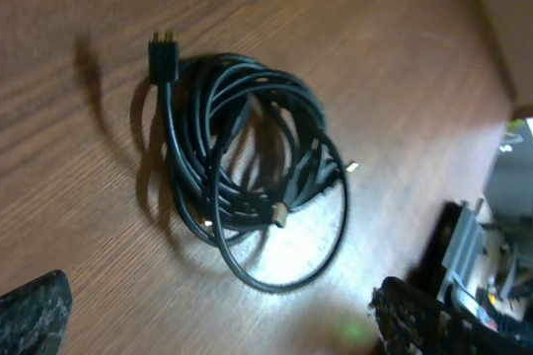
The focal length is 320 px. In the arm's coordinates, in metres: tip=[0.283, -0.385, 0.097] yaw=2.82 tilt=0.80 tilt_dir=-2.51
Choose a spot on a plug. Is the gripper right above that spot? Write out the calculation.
Plug: at (163, 44)
Going straight down, the gripper lands at: (133, 262)
Offset right in the image: about -0.004 m
Offset up in the image: about 0.113 m
Image right, in the arm's axes = (cos(yaw), sin(yaw)) = (cos(2.82), sin(2.82)) = (-0.949, 0.316)
Image up, in the arm's axes = (-sin(yaw), cos(yaw)) = (-0.316, -0.949)
Move = offset right * image right + offset up * image up = -0.004 * (-0.949, 0.316) + 0.113 * (-0.316, -0.949) = (-0.032, -0.109) m
Goal = tip + move = (0.283, -0.385) + (-0.032, -0.109) = (0.251, -0.494) m
Length of the move = sqrt((-0.032)^2 + (-0.109)^2) = 0.114 m
Lined up (within 0.02 m)? 0.114 >= 0.02, so no
